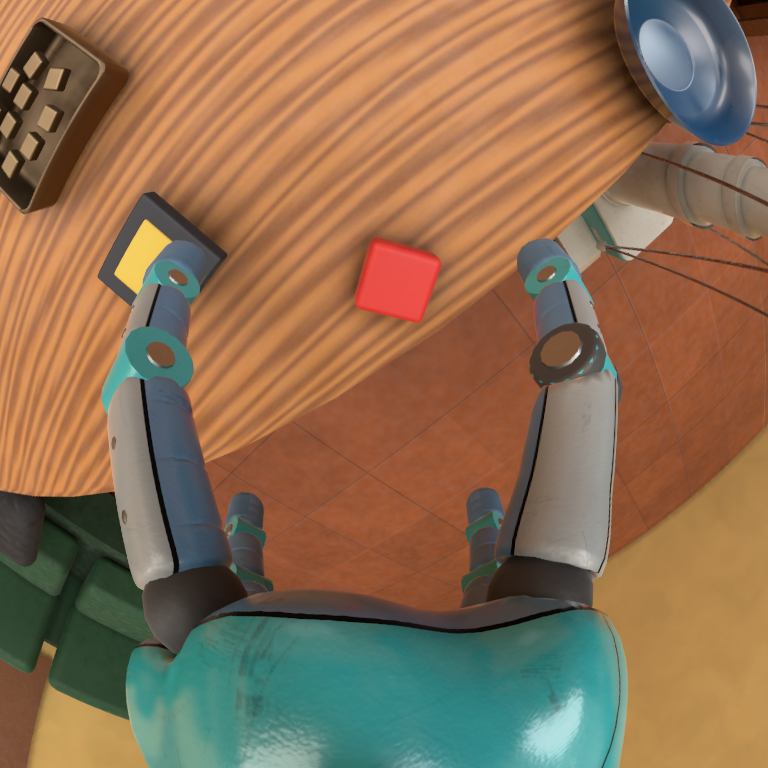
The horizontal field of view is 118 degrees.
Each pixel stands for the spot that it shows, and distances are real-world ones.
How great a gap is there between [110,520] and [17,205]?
168.8 cm

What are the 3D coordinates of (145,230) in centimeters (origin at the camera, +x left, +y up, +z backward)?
(15.0, 9.7, -18.8)

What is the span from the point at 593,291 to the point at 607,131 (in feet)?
3.466

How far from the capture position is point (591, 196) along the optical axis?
0.789 feet

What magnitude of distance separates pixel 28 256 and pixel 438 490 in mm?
1557

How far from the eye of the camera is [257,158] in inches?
8.32

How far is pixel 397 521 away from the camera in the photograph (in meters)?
1.644

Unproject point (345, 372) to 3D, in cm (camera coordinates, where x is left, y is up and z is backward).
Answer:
(3.2, 1.0, -30.7)

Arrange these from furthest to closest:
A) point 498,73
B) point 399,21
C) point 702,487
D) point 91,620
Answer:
point 702,487, point 91,620, point 498,73, point 399,21

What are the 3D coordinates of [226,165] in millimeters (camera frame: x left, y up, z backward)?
(109, 151, -211)

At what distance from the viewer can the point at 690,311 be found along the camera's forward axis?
1169mm

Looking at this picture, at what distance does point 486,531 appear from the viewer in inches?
5.06

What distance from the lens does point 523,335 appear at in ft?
3.875

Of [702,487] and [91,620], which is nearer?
[91,620]

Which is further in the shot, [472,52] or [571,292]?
[472,52]

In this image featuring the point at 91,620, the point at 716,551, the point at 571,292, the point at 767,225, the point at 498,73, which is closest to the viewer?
the point at 571,292

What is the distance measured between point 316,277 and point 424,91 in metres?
0.156

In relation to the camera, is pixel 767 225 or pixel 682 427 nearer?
pixel 767 225

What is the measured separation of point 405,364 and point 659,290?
3.358ft

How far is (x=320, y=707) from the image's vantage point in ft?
0.071

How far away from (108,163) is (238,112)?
11.1cm

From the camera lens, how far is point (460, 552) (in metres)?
1.851

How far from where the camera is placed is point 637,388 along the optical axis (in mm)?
1354
